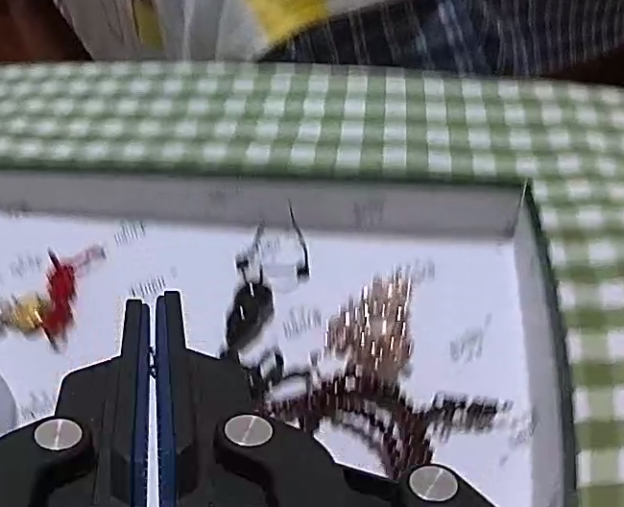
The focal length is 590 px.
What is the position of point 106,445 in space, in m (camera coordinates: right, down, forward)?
(-0.029, 0.029, 0.081)

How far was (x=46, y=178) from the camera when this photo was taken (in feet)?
0.97

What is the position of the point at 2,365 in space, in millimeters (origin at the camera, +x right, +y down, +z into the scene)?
(-138, 55, 241)

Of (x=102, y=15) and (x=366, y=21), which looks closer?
(x=366, y=21)

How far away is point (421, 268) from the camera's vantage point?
0.28m

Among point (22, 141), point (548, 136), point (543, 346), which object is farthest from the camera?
point (22, 141)

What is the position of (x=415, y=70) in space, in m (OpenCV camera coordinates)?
(0.107, -0.173, 0.557)

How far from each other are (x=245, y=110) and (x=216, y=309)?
188 millimetres

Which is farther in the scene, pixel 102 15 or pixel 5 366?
pixel 102 15

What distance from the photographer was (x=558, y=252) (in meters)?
0.28

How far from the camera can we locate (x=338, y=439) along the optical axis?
8.62 inches

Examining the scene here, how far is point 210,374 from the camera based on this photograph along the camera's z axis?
101 millimetres

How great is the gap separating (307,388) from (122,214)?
14.2 cm

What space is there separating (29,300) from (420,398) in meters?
0.19

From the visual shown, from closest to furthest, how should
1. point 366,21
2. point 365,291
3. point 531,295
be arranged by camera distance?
point 531,295
point 365,291
point 366,21

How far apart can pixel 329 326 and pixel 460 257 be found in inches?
2.91

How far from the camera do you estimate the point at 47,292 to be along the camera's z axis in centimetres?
27.2

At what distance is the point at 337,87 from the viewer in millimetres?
418

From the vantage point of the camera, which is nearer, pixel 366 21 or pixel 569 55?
pixel 366 21

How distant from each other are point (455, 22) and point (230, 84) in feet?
0.83

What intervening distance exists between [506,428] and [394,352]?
5.7 centimetres

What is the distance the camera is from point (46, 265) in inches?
11.20

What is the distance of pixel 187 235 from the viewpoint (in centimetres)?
29.6
